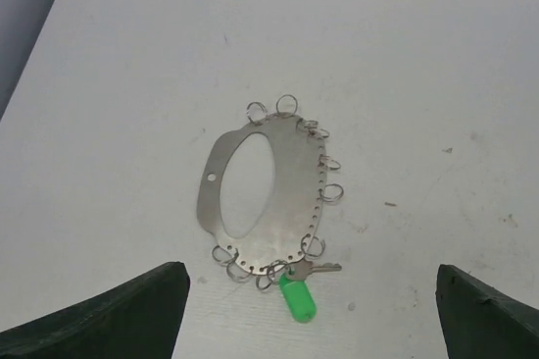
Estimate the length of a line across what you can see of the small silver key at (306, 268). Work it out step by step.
Real span ≈ 4.0 cm
Edges: (287, 274), (329, 263)
Span in the image = √((329 - 287)² + (274 - 263)²) = 43 px
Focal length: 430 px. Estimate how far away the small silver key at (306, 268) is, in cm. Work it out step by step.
Depth = focal length · real span / span in the image = 430 · 4.0 / 43 = 40.0 cm
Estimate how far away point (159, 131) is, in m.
0.426
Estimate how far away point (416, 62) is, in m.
0.488
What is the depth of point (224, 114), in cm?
44.0
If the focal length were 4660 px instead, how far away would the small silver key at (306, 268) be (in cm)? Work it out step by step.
Depth = focal length · real span / span in the image = 4660 · 4.0 / 43 = 433.5 cm
